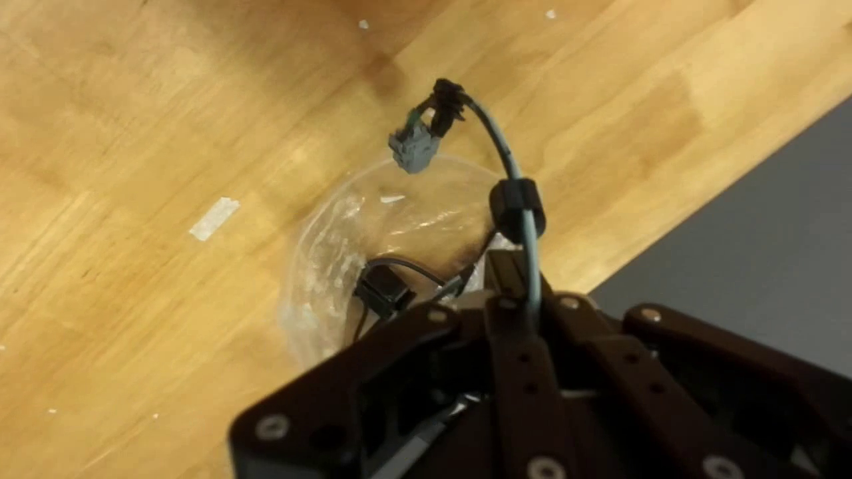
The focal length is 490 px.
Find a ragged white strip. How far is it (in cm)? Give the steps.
Position in the image: (223, 208)
Edge pixels: (195, 237), (232, 199)
Apparent span = √((232 − 195)² + (237 − 199)²) = 53 px
True span ≈ 4.1 cm
Distance from the camera = focal length × true span ÷ apparent span = 490 × 4.1 ÷ 53 = 37.9 cm
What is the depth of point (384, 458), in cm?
9.9
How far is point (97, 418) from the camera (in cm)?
42.3
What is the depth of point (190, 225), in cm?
35.5
